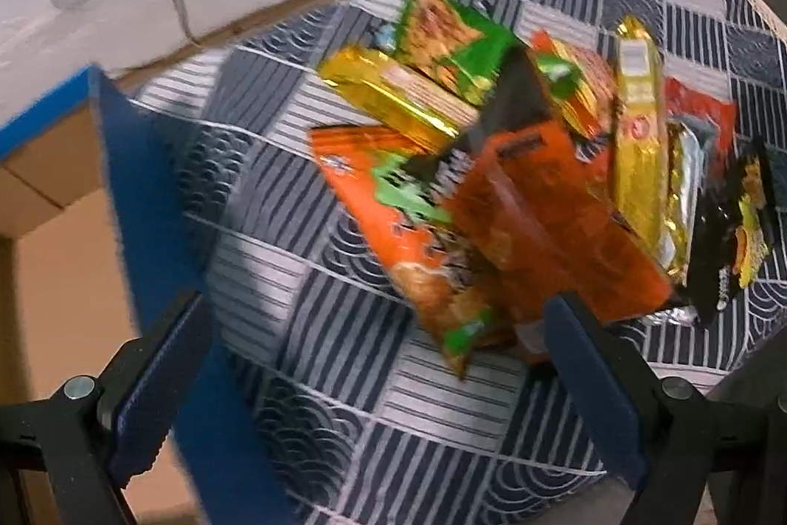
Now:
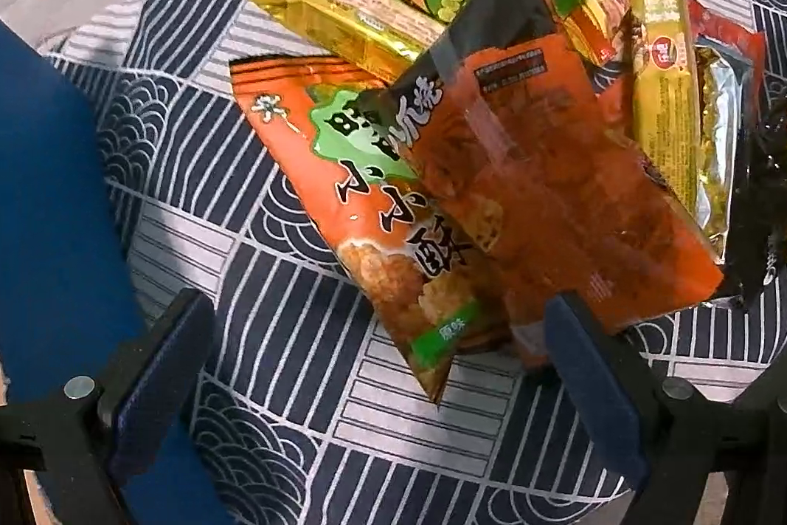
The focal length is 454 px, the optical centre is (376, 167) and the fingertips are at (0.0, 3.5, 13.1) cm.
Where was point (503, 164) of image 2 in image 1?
[513, 211]
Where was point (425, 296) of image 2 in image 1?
[455, 303]
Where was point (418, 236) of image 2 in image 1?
[451, 262]
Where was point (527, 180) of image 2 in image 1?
[529, 223]
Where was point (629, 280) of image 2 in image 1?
[602, 298]
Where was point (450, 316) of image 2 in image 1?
[473, 318]
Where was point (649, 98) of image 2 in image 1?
[626, 163]
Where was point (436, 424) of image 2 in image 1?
[459, 410]
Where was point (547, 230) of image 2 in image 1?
[542, 259]
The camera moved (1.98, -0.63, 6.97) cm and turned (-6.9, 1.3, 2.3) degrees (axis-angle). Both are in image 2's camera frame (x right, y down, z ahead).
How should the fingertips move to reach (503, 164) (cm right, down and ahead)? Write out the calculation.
Same point in image 1: (513, 211)
Lens distortion: too large to triangulate
Estimated depth ~ 13.5 cm
Right of the camera = (x - centre x) * depth / focal length = (503 - 376) * 13.5 / 454 = 3.8 cm
Down from the camera = (y - centre y) * depth / focal length = (164 - 167) * 13.5 / 454 = -0.1 cm
Offset = (right, down, depth) - fingertips = (3.8, -0.1, 13.5) - (0.0, 3.5, 13.1) = (3.8, -3.6, 0.4) cm
If I closed now, would that point be between the fingertips? no
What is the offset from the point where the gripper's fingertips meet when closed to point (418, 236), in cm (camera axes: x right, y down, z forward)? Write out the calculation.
Same point in image 1: (451, 262)
Lens distortion: small
With the camera's turn undone = (451, 262) rotated by (6.9, -1.3, -2.3) degrees = (442, 203)
Shift in y = 203 - 236 = -33 px
Pixels from centre = 203 - 167 = 36 px
Depth = (focal length * move down - pixels from centre * move ahead) / shift = (454 * (-0.63) - 36 * 6.97) / (-33) = (-286.02 - 250.92) / (-33) = -536.94 / (-33) = 16.3 cm
Right of the camera = (x - centre x) * depth / focal length = (418 - 376) * 16.3 / 454 = 1.5 cm
Down from the camera = (y - centre y) * depth / focal length = (236 - 167) * 16.3 / 454 = 2.5 cm
Offset = (right, down, depth) - fingertips = (1.5, 2.5, 16.3) - (0.0, 3.5, 13.1) = (1.5, -1.0, 3.2) cm
If I closed now, would that point be between the fingertips? no
